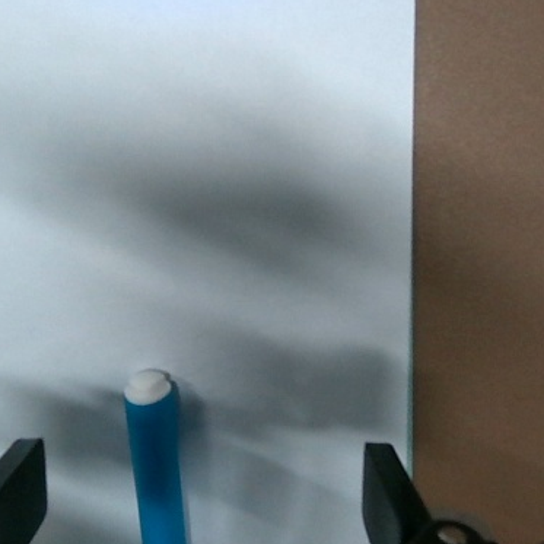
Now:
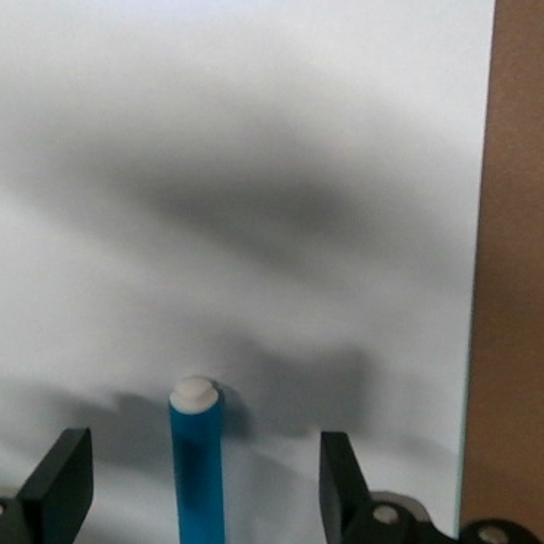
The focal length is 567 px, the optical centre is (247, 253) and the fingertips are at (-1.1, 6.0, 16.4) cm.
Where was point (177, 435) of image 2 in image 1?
[132, 426]
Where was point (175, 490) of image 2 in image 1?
[134, 479]
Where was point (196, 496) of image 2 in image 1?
[155, 484]
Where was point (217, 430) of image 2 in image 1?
[173, 419]
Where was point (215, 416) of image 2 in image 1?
[169, 406]
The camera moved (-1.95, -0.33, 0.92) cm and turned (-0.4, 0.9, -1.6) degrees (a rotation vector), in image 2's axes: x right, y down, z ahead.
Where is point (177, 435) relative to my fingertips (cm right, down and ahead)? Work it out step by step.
In image 1: (132, 426)
Lens distortion: small
Without the rotation = (132, 426) rotated by (0.4, -0.9, 1.6) degrees = (118, 419)
Shift in x = 118 − 177 = -59 px
Pixels from centre = 118 − 247 = -129 px
Depth = (focal length × move right − pixels from centre × move ahead) / shift = (567 × (-1.95) − (-129) × 0.92) / (-59) = (-1105.65 − (-118.68)) / (-59) = -986.97 / (-59) = 16.7 cm
Right of the camera = (x − centre x) × depth / focal length = (177 − 247) × 16.7 / 567 = -2.1 cm
Down from the camera = (y − centre y) × depth / focal length = (435 − 253) × 16.7 / 567 = 5.4 cm
From the fingertips = (right, down, depth) − fingertips = (-2.1, 5.4, 16.7) − (-1.1, 6.0, 16.4) = (-1.0, -0.6, 0.3) cm
Between the fingers? yes
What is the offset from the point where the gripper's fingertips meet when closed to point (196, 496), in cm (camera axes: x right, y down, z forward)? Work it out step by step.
In image 1: (155, 484)
Lens distortion: small
Without the rotation = (155, 484) rotated by (0.4, -0.9, 1.6) degrees = (140, 477)
Shift in x = 140 − 196 = -56 px
Pixels from centre = 140 − 247 = -107 px
Depth = (focal length × move right − pixels from centre × move ahead) / shift = (567 × (-1.95) − (-107) × 0.92) / (-56) = (-1105.65 − (-98.44)) / (-56) = -1007.21 / (-56) = 18.0 cm
Right of the camera = (x − centre x) × depth / focal length = (196 − 247) × 18.0 / 567 = -1.6 cm
Down from the camera = (y − centre y) × depth / focal length = (496 − 253) × 18.0 / 567 = 7.7 cm
From the fingertips = (right, down, depth) − fingertips = (-1.6, 7.7, 18.0) − (-1.1, 6.0, 16.4) = (-0.5, 1.7, 1.6) cm
Between the fingers? no
